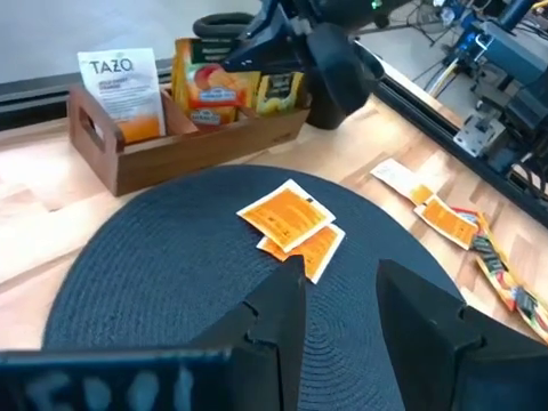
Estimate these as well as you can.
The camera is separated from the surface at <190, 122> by 365 mm.
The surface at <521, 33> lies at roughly 846 mm from the camera.
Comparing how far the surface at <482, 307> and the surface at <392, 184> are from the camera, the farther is the surface at <392, 184>.
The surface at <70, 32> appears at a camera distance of 1923 mm.
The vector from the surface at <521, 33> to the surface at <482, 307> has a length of 797 mm.
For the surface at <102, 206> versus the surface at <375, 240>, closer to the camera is the surface at <102, 206>.
